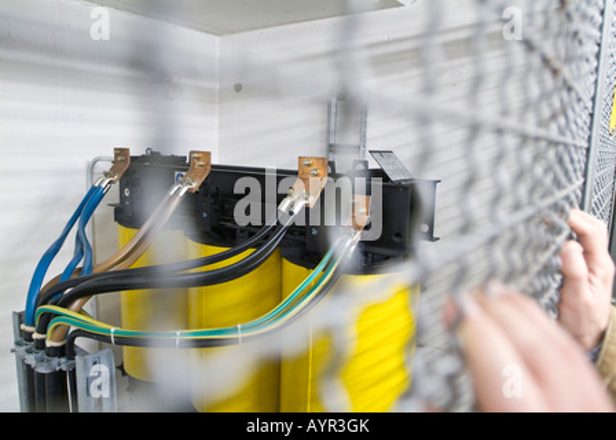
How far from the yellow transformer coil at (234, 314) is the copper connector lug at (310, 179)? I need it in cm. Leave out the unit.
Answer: 38.5
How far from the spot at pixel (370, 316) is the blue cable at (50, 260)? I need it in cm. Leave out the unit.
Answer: 69.3
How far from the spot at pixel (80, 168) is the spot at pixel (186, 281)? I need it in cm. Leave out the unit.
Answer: 90.2
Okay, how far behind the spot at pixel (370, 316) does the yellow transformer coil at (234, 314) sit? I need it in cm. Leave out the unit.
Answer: 20.4
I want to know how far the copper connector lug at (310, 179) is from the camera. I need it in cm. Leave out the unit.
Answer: 111.6
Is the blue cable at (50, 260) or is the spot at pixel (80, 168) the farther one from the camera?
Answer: spot at pixel (80, 168)
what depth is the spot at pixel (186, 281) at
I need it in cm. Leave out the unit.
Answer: 94.0
